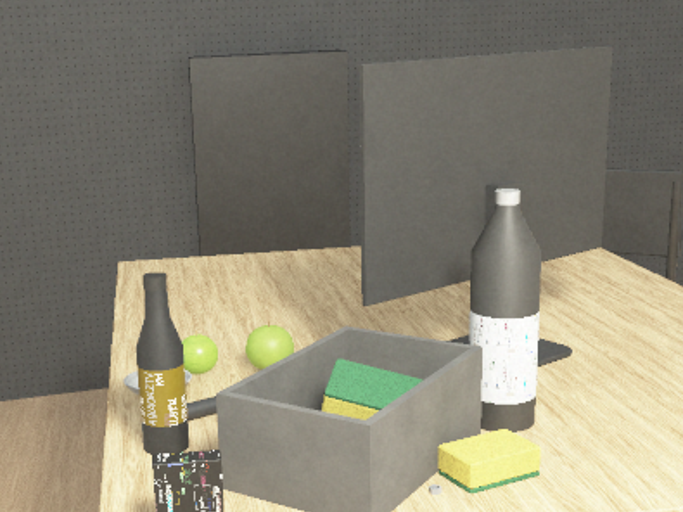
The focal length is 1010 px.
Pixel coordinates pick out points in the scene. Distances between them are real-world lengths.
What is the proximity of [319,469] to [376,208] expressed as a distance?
44.5 cm

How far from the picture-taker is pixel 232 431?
1.15 m

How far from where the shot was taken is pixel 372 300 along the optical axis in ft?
4.72

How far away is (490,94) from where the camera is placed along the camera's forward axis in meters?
1.53

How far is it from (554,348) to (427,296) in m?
0.40

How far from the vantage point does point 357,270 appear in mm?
2220

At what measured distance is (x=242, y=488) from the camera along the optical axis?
1.16m

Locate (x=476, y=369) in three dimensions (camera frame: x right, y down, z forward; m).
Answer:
(0.170, 0.144, 1.290)

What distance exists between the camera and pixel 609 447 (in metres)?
1.28

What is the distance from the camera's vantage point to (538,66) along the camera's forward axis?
1.59 meters

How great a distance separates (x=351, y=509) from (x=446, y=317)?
0.81 m

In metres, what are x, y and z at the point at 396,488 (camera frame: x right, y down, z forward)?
(0.062, 0.259, 1.121)

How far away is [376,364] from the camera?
1.37m

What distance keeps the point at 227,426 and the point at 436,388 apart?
9.78 inches

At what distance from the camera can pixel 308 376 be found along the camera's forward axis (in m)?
1.30

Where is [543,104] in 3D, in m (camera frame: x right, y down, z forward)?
(0.311, -0.232, 1.610)
